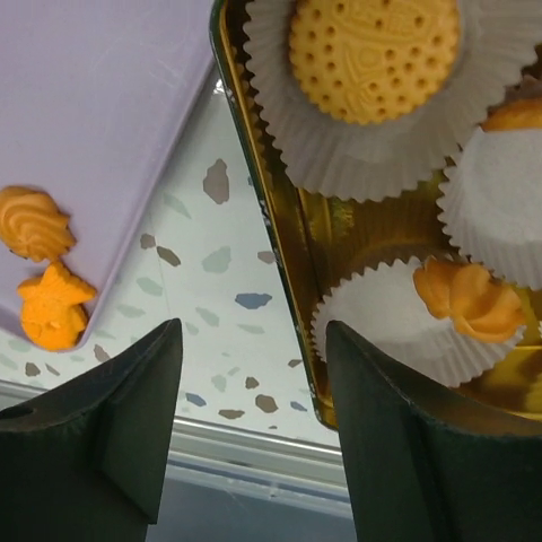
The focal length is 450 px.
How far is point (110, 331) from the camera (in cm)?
27.1
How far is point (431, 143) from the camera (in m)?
0.13
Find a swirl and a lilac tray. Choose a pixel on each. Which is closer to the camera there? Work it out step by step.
Swirl: pixel (28, 220), depth ≈ 20.8 cm
Lilac tray: pixel (63, 98), depth ≈ 17.6 cm
Depths: 17.6 < 20.8
Closer: lilac tray
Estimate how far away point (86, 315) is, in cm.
25.5
